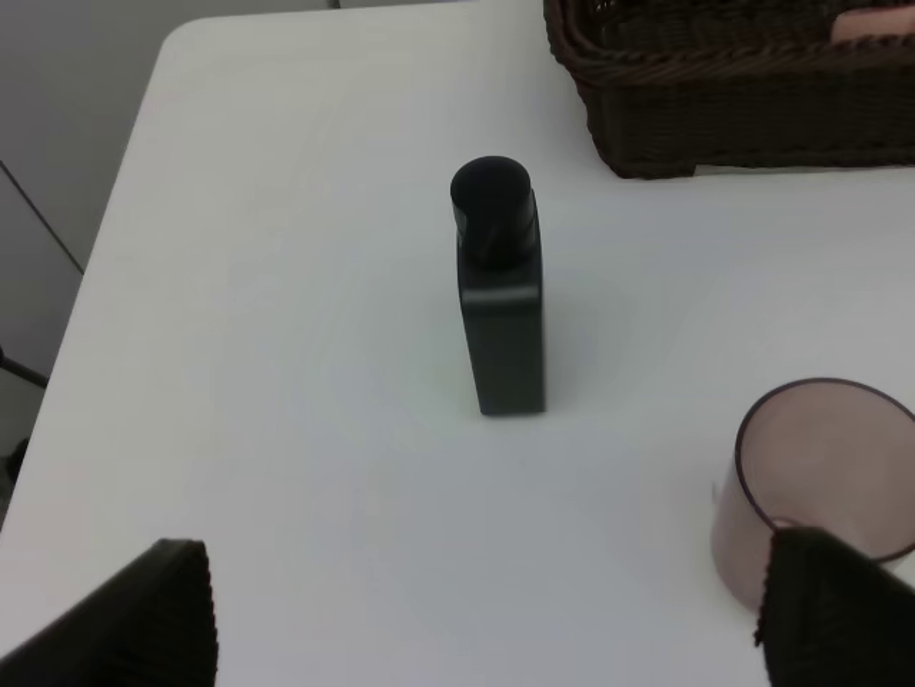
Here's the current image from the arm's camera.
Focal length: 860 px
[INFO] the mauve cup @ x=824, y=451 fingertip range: 0.247 m
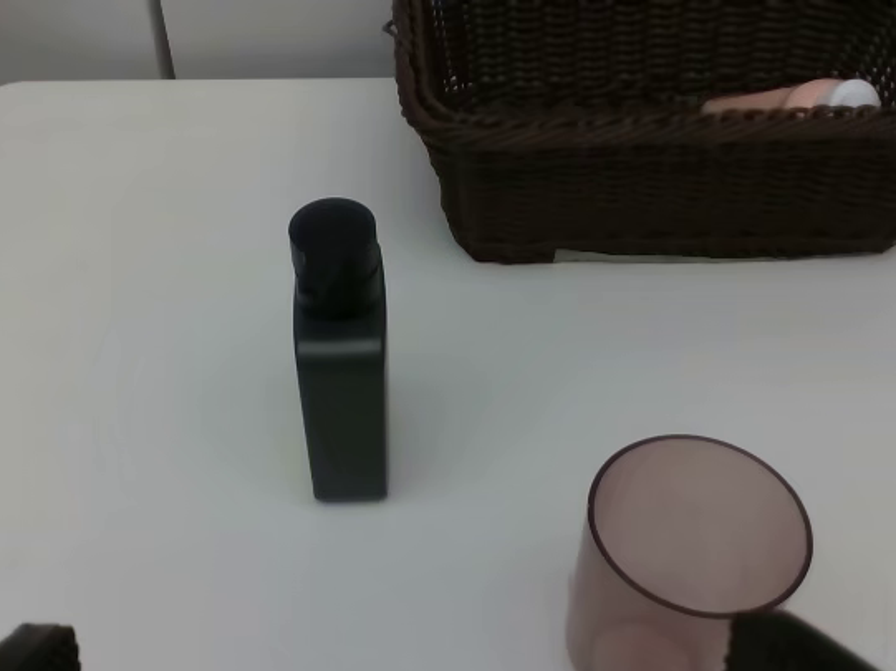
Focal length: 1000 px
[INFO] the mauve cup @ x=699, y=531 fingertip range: 0.252 m
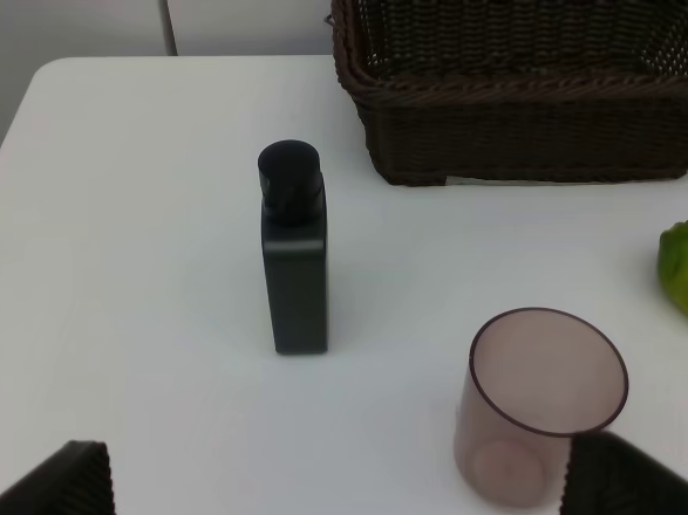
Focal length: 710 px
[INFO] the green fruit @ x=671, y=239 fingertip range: 0.388 m
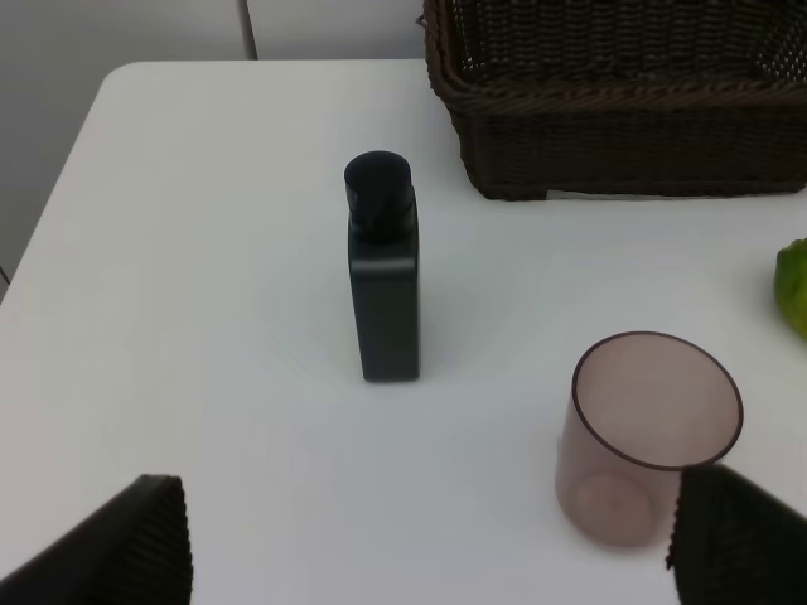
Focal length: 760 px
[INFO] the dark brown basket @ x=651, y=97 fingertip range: 0.378 m
